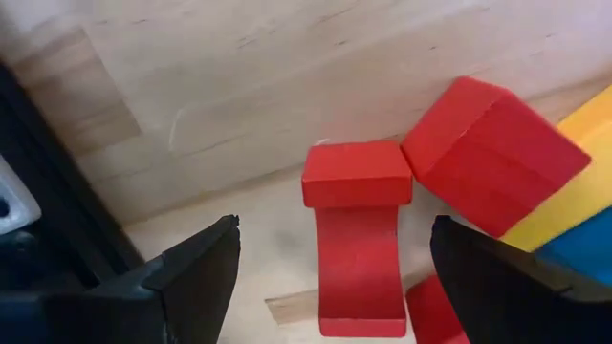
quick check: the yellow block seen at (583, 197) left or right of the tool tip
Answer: Right.
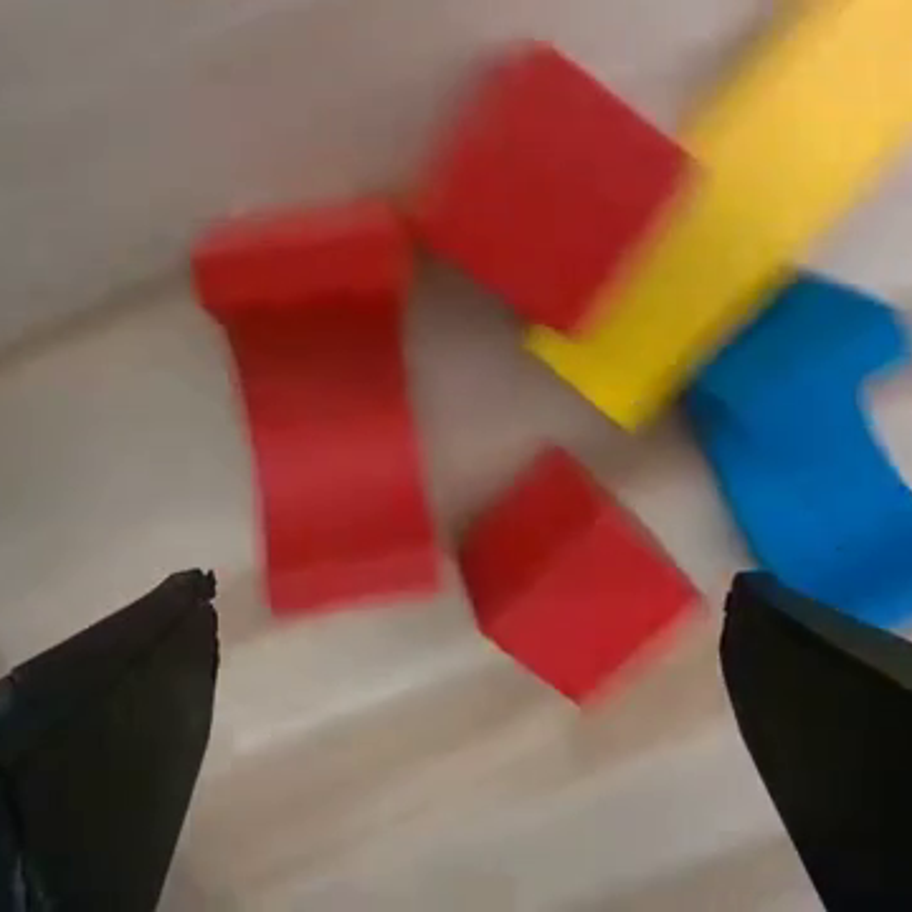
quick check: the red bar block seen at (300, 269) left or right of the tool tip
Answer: Left.
